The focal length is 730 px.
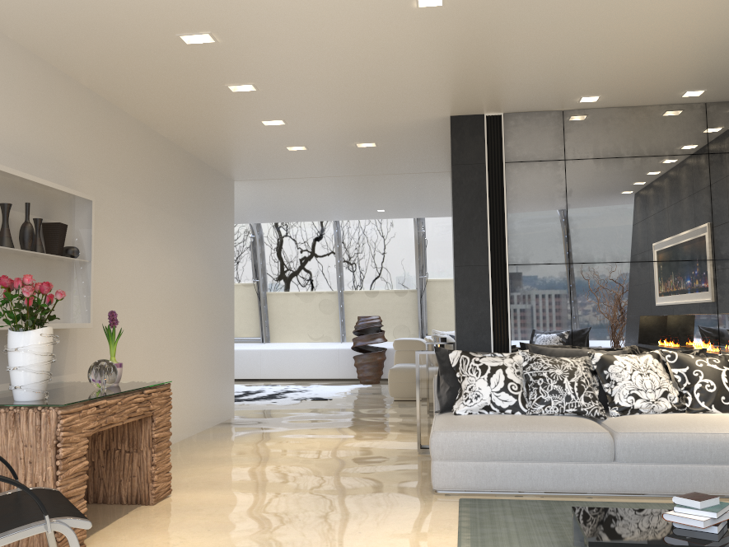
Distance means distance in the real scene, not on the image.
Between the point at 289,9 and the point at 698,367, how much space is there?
3.80 m

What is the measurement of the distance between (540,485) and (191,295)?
417 centimetres

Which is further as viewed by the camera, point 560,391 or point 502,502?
point 560,391

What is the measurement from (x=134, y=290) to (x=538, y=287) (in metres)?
3.39

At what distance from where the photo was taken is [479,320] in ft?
20.3

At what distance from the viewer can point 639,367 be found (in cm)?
534

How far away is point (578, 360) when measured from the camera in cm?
543

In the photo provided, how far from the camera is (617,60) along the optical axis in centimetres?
505

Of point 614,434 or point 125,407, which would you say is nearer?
point 125,407

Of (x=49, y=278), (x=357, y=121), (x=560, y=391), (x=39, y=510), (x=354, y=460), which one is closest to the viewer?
(x=39, y=510)

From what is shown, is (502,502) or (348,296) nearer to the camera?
(502,502)

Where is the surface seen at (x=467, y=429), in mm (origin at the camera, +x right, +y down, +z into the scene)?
(673, 1020, 4821)

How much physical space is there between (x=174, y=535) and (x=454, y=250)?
132 inches

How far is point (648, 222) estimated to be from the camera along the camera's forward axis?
608 cm

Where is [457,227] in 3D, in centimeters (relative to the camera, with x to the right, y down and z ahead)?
(80, -39, 626)

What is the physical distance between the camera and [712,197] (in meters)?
6.03

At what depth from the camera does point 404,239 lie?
549 inches

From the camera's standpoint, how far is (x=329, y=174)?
875 centimetres

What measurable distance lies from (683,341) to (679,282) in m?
0.47

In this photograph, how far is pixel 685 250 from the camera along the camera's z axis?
19.8ft

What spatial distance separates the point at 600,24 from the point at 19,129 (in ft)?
11.9

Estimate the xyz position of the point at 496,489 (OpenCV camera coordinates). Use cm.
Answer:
(85, 139, 475)

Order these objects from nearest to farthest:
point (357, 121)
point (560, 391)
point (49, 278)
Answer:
point (49, 278), point (560, 391), point (357, 121)
